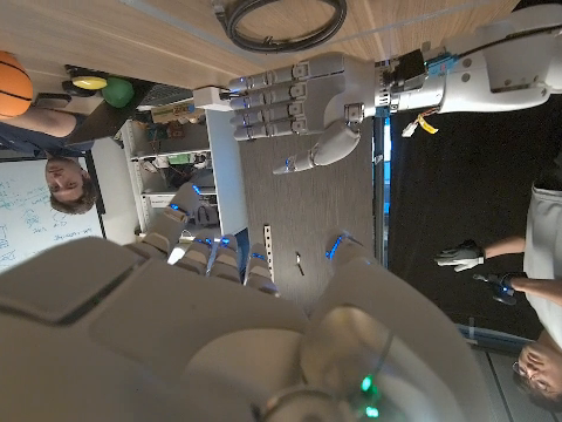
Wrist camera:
Can you tell how far the spot at 227,198 is from the camera? Use a full sentence.
The camera is separated from the spot at 227,198 by 180 centimeters.

What's the z-distance of the spot at 479,217 from the camera? Use a full sentence.
In camera coordinates, the spot at 479,217 has a depth of 157 centimeters.

Which one is deeper in the image, the spot at 114,191 or the spot at 443,20? Use a full sentence.
Depth comparison of the spot at 443,20 and the spot at 114,191: the farther is the spot at 114,191.

At what distance from the camera does the spot at 187,127 appear? Use a full sentence.
The depth of the spot at 187,127 is 209 centimeters.

What's the z-distance of the spot at 199,155 from the camera? Use a full sentence.
The estimated depth of the spot at 199,155 from the camera is 184 centimeters.

From where this photo was taken, how far away is the spot at 43,93? Use a full sentence.
In this image, the depth of the spot at 43,93 is roughly 78 centimeters.

Measure how far the spot at 479,217 and the spot at 187,127 are from each other. Use a full sentence.
A string stretched from the spot at 479,217 to the spot at 187,127 would measure 211 centimeters.

What's the straight distance from the spot at 199,155 over to the spot at 43,93? Use a full sentence.
Taking depth into account, the spot at 199,155 and the spot at 43,93 are 107 centimeters apart.

